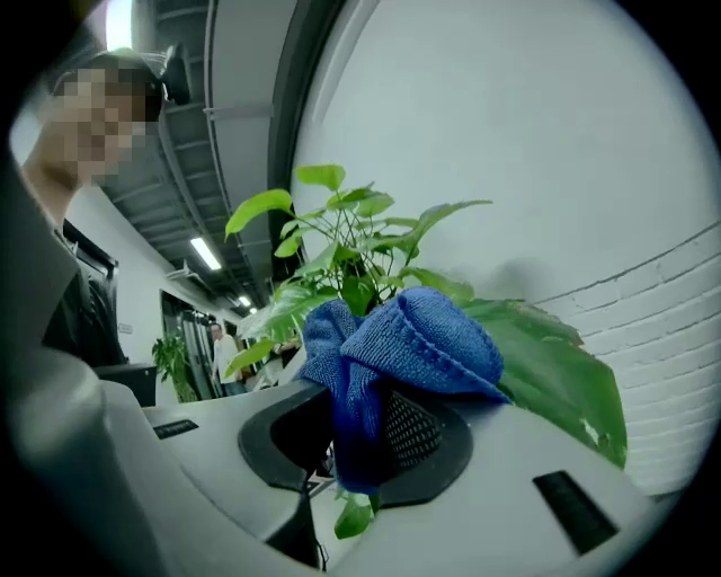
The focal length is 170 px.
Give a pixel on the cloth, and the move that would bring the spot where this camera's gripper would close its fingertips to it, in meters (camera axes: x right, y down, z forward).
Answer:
(411, 333), offset (0.031, -0.032, -0.028)

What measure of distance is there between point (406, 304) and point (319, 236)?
1.789 m

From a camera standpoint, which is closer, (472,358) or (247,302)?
(472,358)

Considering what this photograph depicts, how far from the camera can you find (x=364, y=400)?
77mm

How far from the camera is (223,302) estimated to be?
472.8 cm

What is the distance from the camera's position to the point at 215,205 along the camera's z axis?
2.083m

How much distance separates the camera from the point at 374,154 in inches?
28.83

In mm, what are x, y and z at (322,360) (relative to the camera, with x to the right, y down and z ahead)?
(-22, 39, 89)

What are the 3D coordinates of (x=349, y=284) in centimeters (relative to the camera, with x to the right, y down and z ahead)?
(-2.8, -1.1, 39.4)

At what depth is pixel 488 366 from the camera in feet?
0.231

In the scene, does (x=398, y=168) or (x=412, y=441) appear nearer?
(x=412, y=441)

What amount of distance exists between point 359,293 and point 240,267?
4872 millimetres

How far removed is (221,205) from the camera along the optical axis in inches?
84.32

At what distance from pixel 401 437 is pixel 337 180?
0.439 metres

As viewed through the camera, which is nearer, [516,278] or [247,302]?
[516,278]

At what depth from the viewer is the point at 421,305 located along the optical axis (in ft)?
0.291

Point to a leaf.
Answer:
(551, 362)

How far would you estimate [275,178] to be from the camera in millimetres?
2173

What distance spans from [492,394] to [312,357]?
95mm
